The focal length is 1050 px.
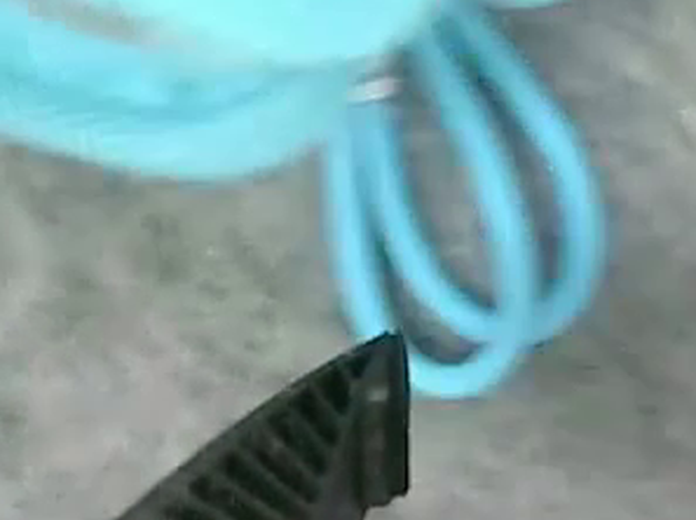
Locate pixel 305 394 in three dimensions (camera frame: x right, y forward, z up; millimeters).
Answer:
(-4, 118, -15)

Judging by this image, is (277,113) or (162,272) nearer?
(277,113)

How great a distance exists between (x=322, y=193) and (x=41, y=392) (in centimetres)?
5.4

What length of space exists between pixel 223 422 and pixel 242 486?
0.076 m

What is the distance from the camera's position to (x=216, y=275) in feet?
0.589

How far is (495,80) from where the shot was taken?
173mm

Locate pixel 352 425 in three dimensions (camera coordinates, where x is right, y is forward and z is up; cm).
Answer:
(0.1, 11.4, -1.8)

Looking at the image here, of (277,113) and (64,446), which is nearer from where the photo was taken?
(277,113)

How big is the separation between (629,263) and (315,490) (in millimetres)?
90

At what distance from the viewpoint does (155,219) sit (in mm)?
180

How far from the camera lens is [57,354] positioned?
0.179 meters

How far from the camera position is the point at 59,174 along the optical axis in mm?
179

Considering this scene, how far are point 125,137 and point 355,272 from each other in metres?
0.066

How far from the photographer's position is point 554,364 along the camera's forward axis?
0.177 m

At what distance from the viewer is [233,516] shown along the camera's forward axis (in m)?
0.100

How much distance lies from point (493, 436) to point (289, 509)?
0.269ft

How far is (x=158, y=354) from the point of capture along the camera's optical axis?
18.0 cm

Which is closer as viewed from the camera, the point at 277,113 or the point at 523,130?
the point at 277,113

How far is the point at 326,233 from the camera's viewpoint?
0.586ft

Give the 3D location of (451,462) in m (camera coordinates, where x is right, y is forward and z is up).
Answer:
(0.017, 0.178, -0.034)

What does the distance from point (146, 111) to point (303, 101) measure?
16 millimetres
